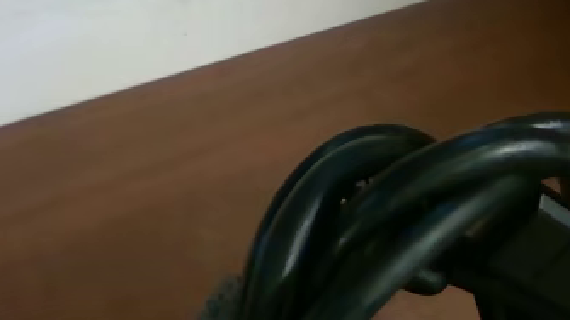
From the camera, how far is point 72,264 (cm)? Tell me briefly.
I'd estimate 46.4 centimetres.
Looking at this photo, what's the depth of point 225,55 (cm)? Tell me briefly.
Close to 62.2 centimetres.
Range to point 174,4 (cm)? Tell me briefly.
It's roughly 53.6 centimetres from the lens.
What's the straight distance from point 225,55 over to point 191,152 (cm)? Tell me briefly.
Looks like 13.8 centimetres.
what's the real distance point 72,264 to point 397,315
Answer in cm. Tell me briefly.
About 26.9 centimetres.
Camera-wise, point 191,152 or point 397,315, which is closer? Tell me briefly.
Point 397,315, I think.
